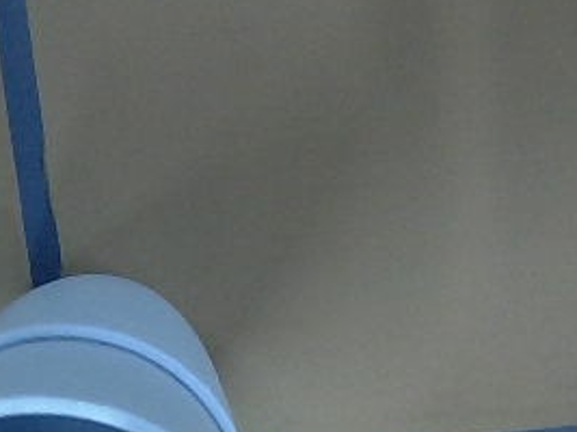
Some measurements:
viewer distance to point x=266, y=212: 29.9 cm
lens-to-point x=61, y=286 distance: 27.8 cm
point x=143, y=338 range from camera: 21.0 cm
